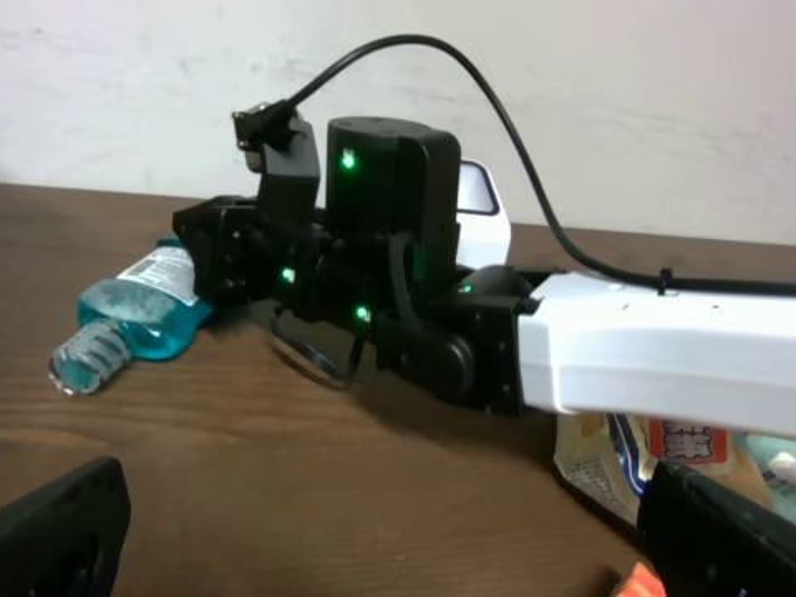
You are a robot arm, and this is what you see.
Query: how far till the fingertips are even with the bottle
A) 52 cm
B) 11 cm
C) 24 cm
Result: C
